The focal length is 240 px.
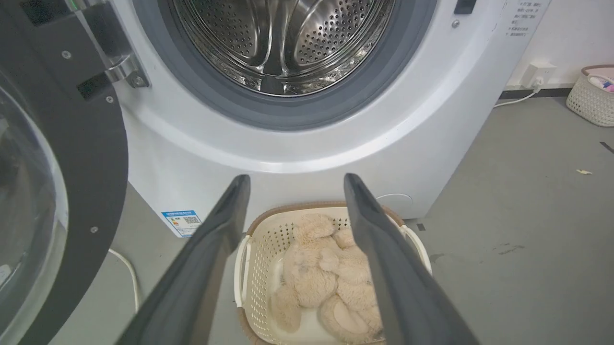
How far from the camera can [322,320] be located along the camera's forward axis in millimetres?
438

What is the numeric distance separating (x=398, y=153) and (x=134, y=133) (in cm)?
42.0

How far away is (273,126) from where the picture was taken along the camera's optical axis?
1.221 ft

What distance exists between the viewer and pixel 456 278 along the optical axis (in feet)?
1.658

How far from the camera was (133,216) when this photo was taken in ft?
2.093

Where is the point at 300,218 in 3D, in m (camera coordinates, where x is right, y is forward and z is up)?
(-0.011, 0.483, -0.107)

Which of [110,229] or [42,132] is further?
[110,229]

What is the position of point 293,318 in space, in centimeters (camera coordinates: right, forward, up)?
(-2.1, 43.3, -28.4)

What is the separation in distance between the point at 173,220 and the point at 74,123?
1.075ft

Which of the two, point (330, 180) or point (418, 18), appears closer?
point (418, 18)

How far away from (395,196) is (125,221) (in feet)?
2.303

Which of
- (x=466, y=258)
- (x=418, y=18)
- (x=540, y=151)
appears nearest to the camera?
(x=418, y=18)

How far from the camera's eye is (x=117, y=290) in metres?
0.511

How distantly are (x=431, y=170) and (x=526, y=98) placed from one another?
3.000 ft

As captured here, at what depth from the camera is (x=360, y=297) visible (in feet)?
1.368

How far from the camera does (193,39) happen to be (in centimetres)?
33.6

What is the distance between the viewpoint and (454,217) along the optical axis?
0.611 meters

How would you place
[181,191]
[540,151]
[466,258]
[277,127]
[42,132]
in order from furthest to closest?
[540,151], [466,258], [181,191], [277,127], [42,132]

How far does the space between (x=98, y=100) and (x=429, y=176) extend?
1.722ft

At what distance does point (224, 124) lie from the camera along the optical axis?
363 mm

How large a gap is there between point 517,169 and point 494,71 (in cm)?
59.7

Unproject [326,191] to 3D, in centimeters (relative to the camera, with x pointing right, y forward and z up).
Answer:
(4.3, 46.9, -5.1)

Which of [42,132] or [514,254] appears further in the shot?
[514,254]
